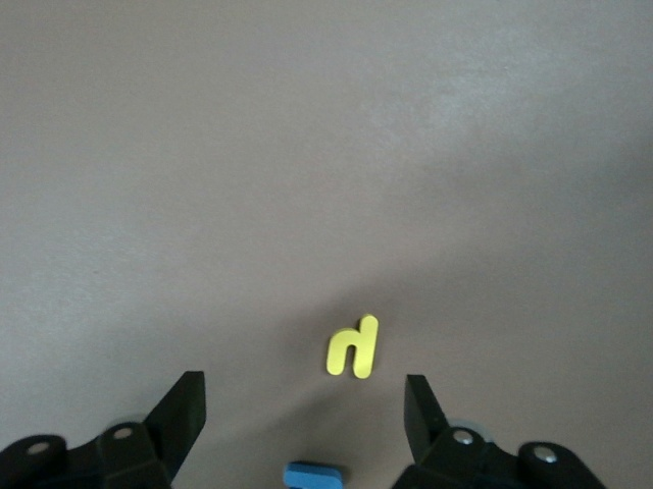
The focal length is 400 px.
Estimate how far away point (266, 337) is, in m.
0.214
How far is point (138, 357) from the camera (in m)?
0.213
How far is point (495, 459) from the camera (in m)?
0.105
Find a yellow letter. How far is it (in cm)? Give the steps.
Location: (365, 347)
Opposite edges: (330, 341), (374, 348)
Apparent size = √((374 - 330)² + (348 - 341)²) = 45 px
True size ≈ 2.3 cm
Distance = focal length × true size / apparent size = 400 × 2.3 / 45 = 20.4 cm
